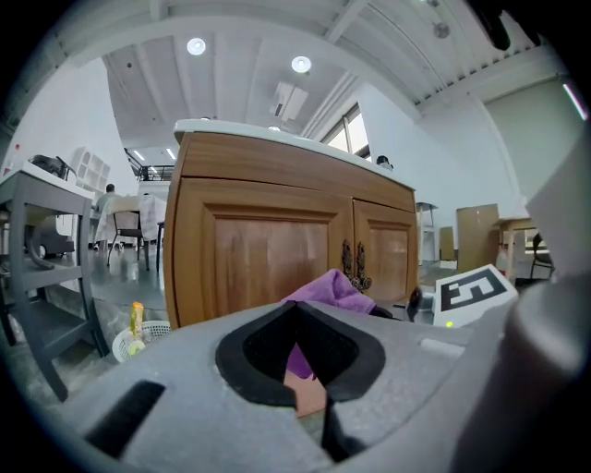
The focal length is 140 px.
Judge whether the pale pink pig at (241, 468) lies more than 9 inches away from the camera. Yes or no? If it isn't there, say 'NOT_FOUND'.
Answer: NOT_FOUND
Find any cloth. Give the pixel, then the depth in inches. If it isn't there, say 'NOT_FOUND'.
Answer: (334, 289), 6 inches
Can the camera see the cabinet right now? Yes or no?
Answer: yes
